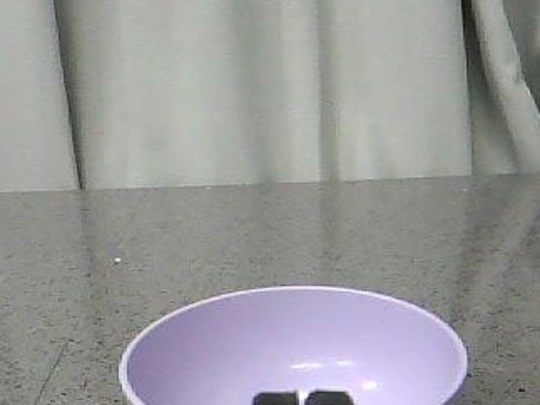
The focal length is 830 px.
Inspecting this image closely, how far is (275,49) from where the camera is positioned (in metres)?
0.792

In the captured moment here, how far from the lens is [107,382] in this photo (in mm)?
432

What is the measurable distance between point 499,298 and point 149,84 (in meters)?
0.421

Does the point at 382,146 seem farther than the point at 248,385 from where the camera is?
Yes

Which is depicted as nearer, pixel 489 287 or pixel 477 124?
pixel 489 287

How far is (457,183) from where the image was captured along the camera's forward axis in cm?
79.1

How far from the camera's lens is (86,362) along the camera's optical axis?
455 millimetres

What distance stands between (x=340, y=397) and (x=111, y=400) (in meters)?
0.318

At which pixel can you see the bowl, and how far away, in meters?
[271,355], 0.378 meters

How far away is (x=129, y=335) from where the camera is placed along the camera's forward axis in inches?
19.13

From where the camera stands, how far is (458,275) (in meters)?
0.559

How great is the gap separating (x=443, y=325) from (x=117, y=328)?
227 millimetres

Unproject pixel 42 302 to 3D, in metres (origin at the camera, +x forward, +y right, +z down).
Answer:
(0.543, -0.146, 0.064)

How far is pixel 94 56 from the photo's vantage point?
0.794 meters

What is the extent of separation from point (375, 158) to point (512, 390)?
0.440 meters

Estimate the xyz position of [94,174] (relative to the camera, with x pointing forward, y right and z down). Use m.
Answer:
(0.819, -0.169, -0.026)

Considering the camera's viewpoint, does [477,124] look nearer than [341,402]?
No

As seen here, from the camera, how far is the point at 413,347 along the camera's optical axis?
0.350 m
